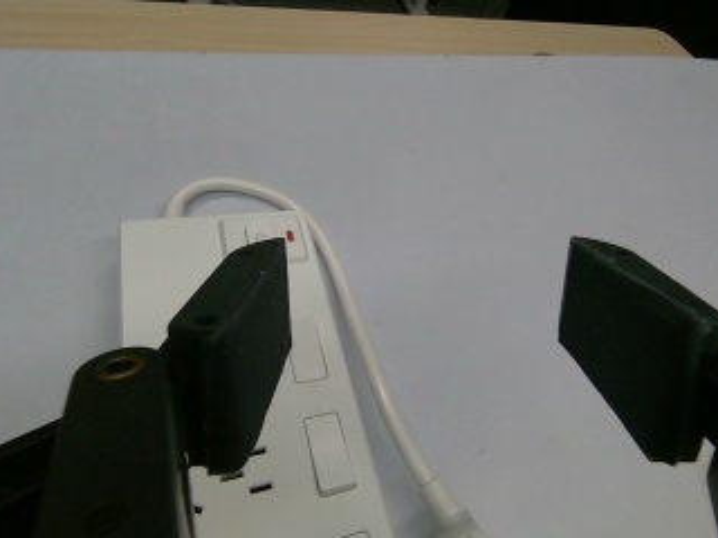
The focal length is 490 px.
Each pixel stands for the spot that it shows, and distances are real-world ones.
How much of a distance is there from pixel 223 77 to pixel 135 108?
6.4 cm

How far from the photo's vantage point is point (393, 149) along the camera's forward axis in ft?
1.085

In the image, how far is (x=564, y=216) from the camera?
32.9 centimetres

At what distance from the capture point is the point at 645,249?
0.326 meters

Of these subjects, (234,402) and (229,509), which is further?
(229,509)

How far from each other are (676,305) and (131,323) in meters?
0.190

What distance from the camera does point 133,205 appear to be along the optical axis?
26.4cm

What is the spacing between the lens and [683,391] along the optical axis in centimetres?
7.2

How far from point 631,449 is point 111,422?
0.257 m

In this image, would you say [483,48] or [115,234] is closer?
[115,234]

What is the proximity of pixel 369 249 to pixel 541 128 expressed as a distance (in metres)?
0.203

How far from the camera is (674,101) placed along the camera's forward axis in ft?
1.500

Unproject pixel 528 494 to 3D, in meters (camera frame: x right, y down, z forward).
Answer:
(0.078, 0.103, 0.217)

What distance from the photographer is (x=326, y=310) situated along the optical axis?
0.725ft

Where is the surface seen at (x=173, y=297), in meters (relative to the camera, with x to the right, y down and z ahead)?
(-0.077, 0.012, 0.211)

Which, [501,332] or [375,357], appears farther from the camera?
[501,332]

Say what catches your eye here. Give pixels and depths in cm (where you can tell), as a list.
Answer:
- white power strip (304,395): 19.7 cm
- red switch light (288,236)

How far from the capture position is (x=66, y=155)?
0.274 m
